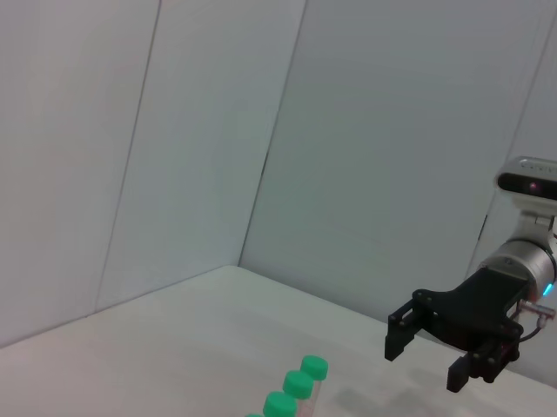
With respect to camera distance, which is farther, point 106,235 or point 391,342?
point 106,235

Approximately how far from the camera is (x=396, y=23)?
0.888 meters

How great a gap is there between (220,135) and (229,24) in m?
0.157

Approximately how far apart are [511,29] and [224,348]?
642 mm

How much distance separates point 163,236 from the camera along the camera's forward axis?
28.86 inches

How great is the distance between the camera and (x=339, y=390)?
2.041ft

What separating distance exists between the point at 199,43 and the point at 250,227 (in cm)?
41.3

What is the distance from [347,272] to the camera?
0.931 meters

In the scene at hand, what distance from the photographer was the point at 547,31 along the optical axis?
31.59 inches

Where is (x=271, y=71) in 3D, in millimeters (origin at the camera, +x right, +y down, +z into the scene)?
(-2, -233, 885)

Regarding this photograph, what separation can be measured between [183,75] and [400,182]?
41.6 cm

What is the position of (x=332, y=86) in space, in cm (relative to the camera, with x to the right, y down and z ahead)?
(10.3, -21.9, 93.1)

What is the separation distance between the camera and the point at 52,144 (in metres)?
0.503

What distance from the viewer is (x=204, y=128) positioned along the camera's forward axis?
743 millimetres

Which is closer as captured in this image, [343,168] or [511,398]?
[511,398]

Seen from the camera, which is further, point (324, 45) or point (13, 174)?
point (324, 45)

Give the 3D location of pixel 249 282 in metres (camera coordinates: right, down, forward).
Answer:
(-0.041, 0.124, 0.914)

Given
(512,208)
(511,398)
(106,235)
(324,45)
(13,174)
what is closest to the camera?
(13,174)

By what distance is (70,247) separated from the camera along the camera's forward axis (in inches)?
22.45

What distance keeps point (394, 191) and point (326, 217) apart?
127mm

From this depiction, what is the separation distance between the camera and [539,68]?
0.808m

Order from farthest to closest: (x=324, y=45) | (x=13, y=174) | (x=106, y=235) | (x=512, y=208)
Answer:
1. (x=324, y=45)
2. (x=512, y=208)
3. (x=106, y=235)
4. (x=13, y=174)

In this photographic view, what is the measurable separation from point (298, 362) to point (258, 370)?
0.066m
